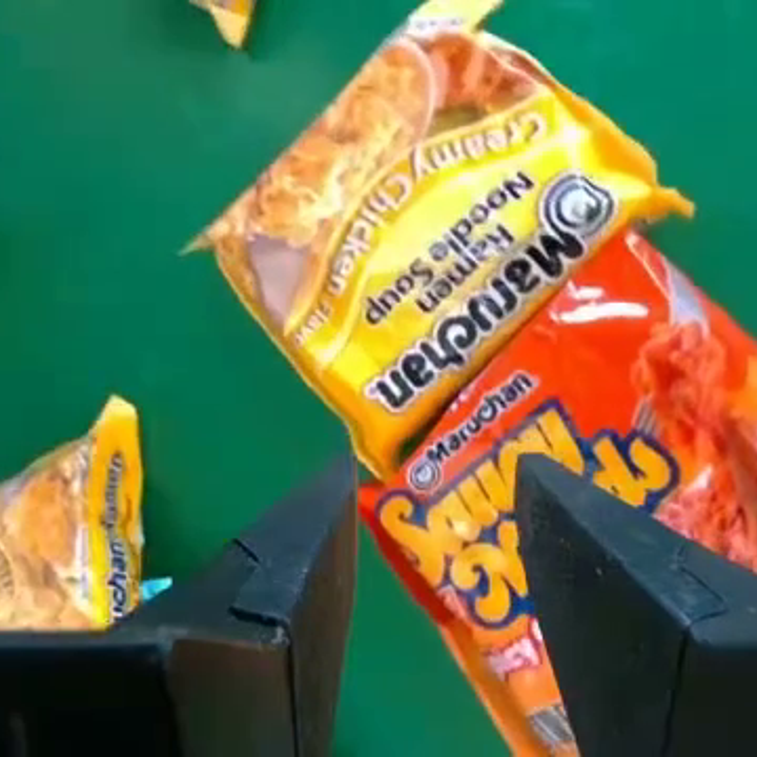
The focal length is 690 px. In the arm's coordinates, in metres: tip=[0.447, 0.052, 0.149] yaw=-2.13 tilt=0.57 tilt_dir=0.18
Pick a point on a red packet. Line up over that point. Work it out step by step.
Red packet: at (690, 446)
Going straight down, the gripper lands at: (577, 452)
Error right in the image ≈ 0.036 m
Error up in the image ≈ 0.004 m
Image right, in the arm's axes = (cos(yaw), sin(yaw)) = (cos(-2.13), sin(-2.13)) = (-0.531, -0.848)
Image up, in the arm's axes = (-sin(yaw), cos(yaw)) = (0.848, -0.531)
Move = error right × image right + error up × image up = 0.036 × (-0.531, -0.848) + 0.004 × (0.848, -0.531) = (-0.016, -0.033) m
Goal = tip + move = (0.447, 0.052) + (-0.016, -0.033) = (0.431, 0.019) m
Length of the move = √((-0.016)² + (-0.033)²) = 0.037 m
Lined up before the move (within 0.02 m)? 0.037 ≥ 0.02, so no
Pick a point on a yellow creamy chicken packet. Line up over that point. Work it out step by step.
Yellow creamy chicken packet: at (430, 257)
Going straight down, the gripper lands at: (577, 452)
Error right in the image ≈ -0.043 m
Error up in the image ≈ 0.064 m
Image right, in the arm's axes = (cos(yaw), sin(yaw)) = (cos(-2.13), sin(-2.13)) = (-0.531, -0.848)
Image up, in the arm's axes = (-sin(yaw), cos(yaw)) = (0.848, -0.531)
Move = error right × image right + error up × image up = -0.043 × (-0.531, -0.848) + 0.064 × (0.848, -0.531) = (0.077, 0.002) m
Goal = tip + move = (0.447, 0.052) + (0.077, 0.002) = (0.524, 0.054) m
Length of the move = √(0.077² + 0.002²) = 0.077 m
Lined up before the move (within 0.02 m)? 0.077 ≥ 0.02, so no
